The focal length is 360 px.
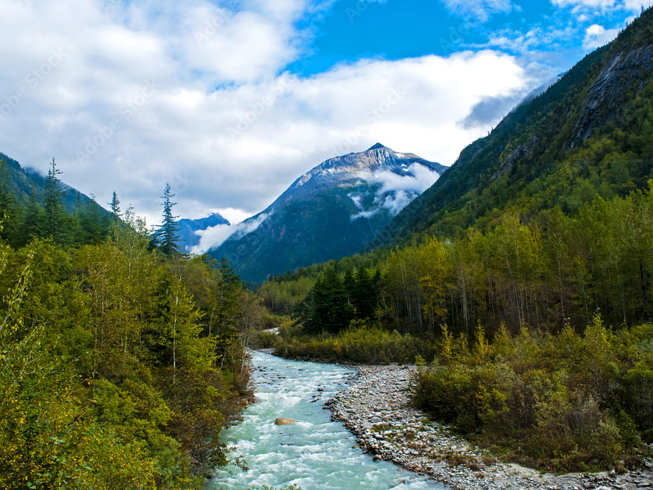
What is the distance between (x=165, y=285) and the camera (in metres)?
31.1

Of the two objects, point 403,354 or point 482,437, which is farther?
point 403,354

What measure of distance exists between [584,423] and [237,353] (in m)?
26.7

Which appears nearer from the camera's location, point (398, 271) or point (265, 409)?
point (265, 409)

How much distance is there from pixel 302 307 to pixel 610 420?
197 ft

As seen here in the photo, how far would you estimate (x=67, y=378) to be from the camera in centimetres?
1367

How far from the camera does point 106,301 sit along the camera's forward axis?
2189 centimetres

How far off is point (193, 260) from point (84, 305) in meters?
15.5

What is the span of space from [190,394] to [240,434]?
470cm

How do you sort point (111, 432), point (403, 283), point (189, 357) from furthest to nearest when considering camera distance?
point (403, 283) → point (189, 357) → point (111, 432)

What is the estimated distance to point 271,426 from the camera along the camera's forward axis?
82.5 ft

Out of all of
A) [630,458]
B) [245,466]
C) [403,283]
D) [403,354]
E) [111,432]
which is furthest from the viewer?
[403,283]

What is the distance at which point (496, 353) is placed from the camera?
27.4 metres

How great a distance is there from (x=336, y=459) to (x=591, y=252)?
1458 inches

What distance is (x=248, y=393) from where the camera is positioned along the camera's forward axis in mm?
32311

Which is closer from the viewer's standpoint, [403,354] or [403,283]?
[403,354]

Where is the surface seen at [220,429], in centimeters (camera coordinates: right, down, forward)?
(-603, 1041, 2002)

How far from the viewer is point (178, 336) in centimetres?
2348

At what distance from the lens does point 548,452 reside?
16.9 metres

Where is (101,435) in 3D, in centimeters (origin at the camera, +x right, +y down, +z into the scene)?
(-684, 577, 1062)

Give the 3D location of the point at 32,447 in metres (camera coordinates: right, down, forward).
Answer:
(-6.46, 4.46, 7.62)

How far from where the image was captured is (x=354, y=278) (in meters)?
73.7

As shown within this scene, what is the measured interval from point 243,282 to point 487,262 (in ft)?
111
